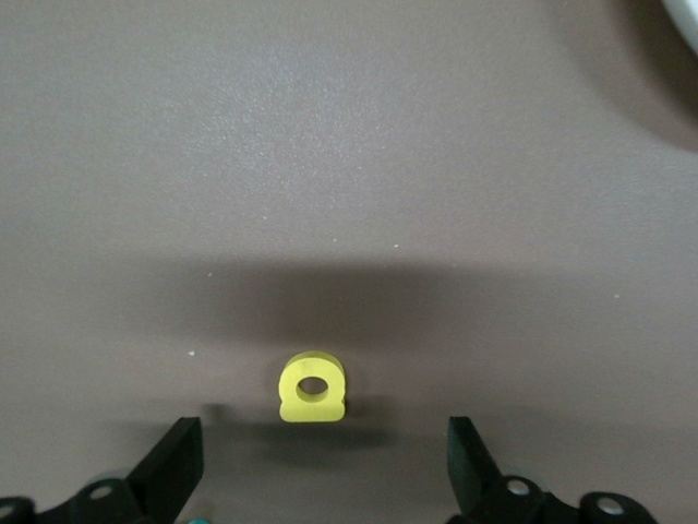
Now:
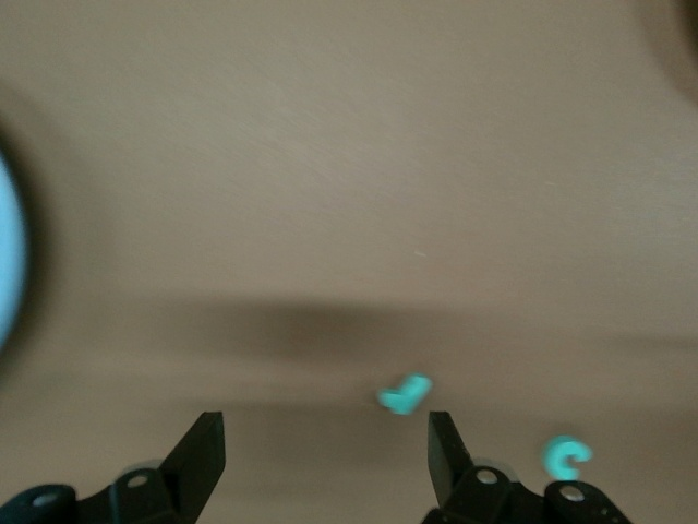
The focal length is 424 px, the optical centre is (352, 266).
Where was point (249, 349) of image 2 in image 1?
out of view
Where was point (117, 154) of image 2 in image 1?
out of view
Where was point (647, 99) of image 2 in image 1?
[547, 122]
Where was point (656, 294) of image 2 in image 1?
[562, 412]
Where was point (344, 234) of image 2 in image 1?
[72, 330]
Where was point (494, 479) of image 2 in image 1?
on the gripper
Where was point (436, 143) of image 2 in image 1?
[206, 194]
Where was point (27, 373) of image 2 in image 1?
out of view
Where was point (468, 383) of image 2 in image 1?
out of view
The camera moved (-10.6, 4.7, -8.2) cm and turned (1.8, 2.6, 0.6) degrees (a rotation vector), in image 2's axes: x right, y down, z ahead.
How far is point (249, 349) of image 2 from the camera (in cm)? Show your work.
Match in image 1: out of view, so can't triangulate
Estimated depth ≈ 23.1 cm
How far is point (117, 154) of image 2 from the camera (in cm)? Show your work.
Match in image 1: out of view, so can't triangulate
Estimated depth ≈ 21.5 cm
